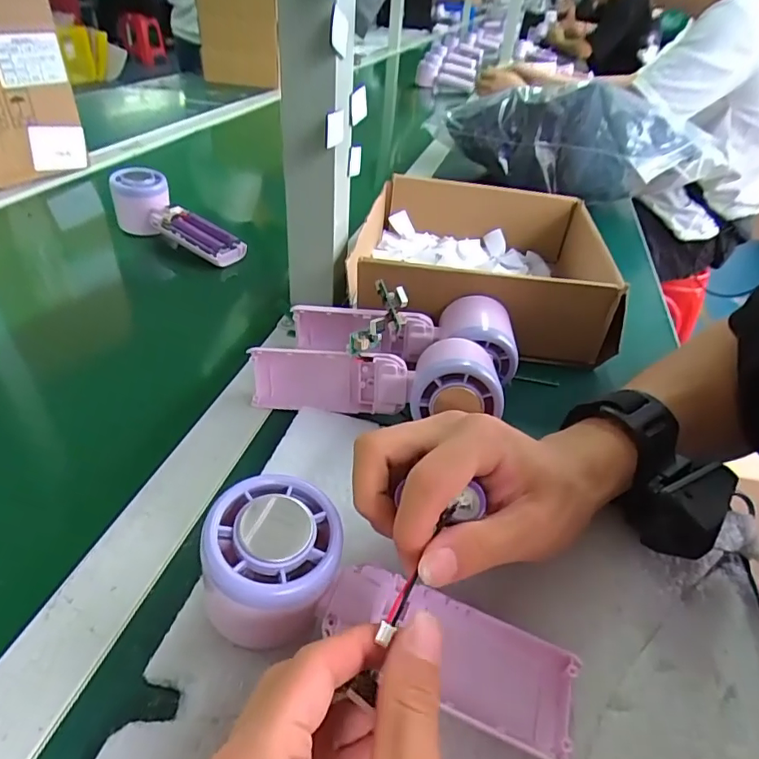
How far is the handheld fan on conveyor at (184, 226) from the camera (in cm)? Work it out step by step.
Endpoints: (110, 196), (247, 246)
True size ~ 15.5 cm
Size in pixels = sqrt((247 - 110)**2 + (246 - 196)**2) = 146 px
Focal length ~ 520 px
Distance from the camera = focal length * true size / size in pixels = 520 * 15.5 / 146 = 55.2 cm
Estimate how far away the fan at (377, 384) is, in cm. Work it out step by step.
Endpoints: (253, 385), (497, 376)
True size ~ 16.2 cm
Size in pixels = sqrt((497 - 253)**2 + (385 - 376)**2) = 244 px
Distance from the camera = focal length * true size / size in pixels = 520 * 16.2 / 244 = 34.5 cm
